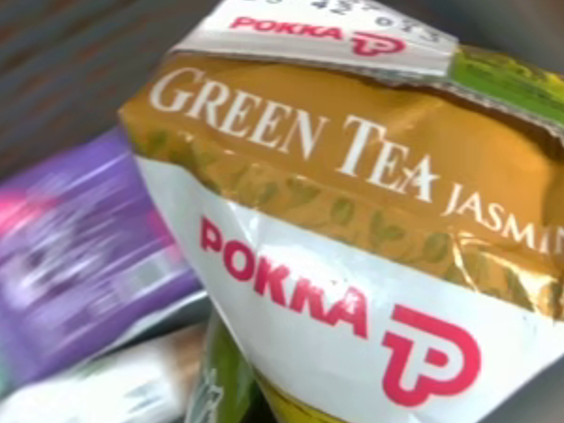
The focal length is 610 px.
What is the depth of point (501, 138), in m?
0.072
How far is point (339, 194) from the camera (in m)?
0.065
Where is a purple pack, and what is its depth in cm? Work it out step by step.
Position in the image: (66, 271)
Edges: (18, 175), (105, 350)
Apparent span = √((105 − 18)² + (350 − 175)²) = 195 px
Actual span ≈ 11.9 cm
Distance = focal length × actual span / apparent span = 610 × 11.9 / 195 = 37.2 cm
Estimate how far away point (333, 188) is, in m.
0.065
